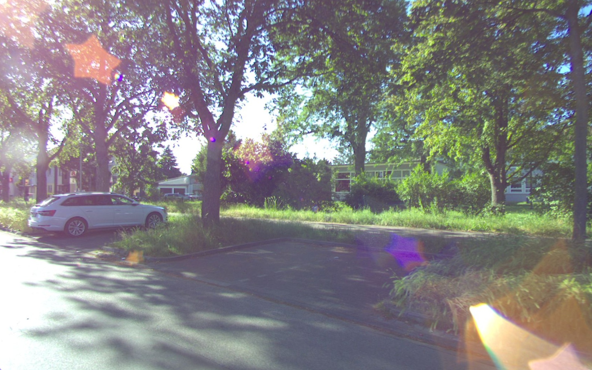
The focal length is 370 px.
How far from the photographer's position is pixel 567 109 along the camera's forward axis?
13.5 meters

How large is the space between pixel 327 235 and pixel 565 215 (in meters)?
8.26

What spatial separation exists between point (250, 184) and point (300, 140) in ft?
46.4

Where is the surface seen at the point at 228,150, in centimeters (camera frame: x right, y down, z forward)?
(-475, -238, 2572)

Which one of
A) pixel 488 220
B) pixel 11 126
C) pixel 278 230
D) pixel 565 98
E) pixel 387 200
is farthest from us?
pixel 11 126

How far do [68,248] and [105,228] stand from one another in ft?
8.59

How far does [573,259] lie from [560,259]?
2.47 ft

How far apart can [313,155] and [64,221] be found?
13061 mm

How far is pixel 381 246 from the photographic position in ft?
30.6

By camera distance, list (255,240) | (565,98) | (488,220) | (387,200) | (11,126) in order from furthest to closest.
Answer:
(11,126), (387,200), (488,220), (565,98), (255,240)

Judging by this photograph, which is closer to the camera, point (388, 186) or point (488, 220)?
point (488, 220)

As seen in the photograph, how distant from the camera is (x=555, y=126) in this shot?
1343 centimetres

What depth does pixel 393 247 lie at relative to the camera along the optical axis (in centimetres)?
918

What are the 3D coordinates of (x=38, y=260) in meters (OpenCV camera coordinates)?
(-6.10, 1.73, 8.57)

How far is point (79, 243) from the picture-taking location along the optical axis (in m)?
11.7

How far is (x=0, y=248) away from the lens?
406 inches

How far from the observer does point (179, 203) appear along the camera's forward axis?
28.0 meters

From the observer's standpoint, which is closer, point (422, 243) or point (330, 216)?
point (422, 243)

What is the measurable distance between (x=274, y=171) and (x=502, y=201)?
12307 millimetres

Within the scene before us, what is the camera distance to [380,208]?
18361 millimetres

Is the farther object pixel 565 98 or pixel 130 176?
pixel 130 176

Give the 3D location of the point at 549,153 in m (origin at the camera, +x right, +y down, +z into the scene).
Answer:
(9.20, -1.12, 13.89)

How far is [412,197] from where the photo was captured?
657 inches
